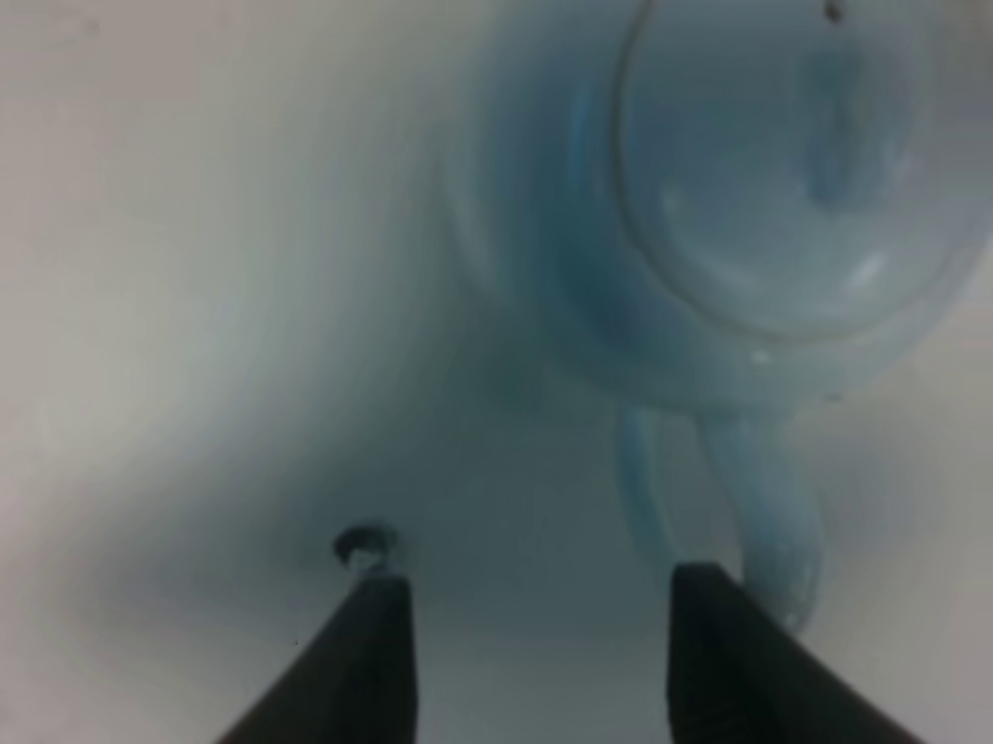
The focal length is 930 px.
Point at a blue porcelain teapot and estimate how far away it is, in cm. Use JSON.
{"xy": [745, 233], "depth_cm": 17.7}
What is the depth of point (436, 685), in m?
0.177
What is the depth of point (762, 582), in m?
0.192
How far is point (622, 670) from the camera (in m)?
0.186
